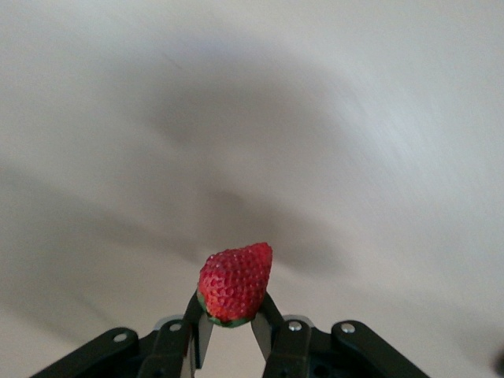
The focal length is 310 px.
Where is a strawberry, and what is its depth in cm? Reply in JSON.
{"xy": [233, 275], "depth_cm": 12.8}
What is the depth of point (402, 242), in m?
0.183
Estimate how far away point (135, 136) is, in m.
0.187
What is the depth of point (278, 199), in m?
0.186
